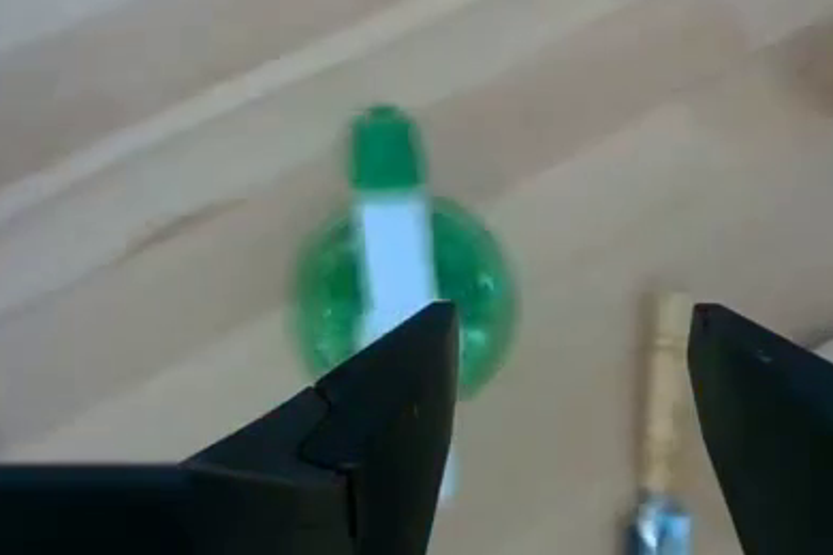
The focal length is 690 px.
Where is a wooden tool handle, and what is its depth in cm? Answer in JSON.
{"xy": [665, 383], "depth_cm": 32.2}
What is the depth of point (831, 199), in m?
0.344
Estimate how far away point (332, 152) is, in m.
0.296
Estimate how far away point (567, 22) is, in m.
0.318
